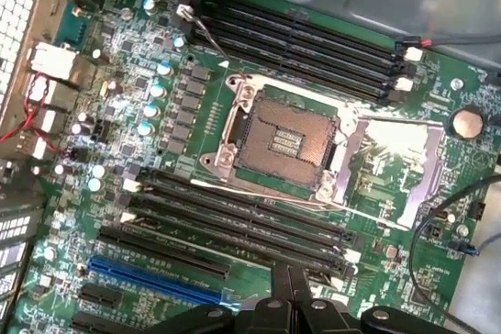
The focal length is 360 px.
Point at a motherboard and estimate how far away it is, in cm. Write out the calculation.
Pixel: (299, 145)
Edge pixels: (40, 163), (412, 287)
Apparent size = √((412 - 40)² + (287 - 163)²) = 392 px
True size ≈ 26.8 cm
Distance from the camera = focal length · true size / apparent size = 360 · 26.8 / 392 = 24.6 cm
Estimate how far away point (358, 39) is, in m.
0.241
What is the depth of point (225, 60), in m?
0.244
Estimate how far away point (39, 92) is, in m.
0.215
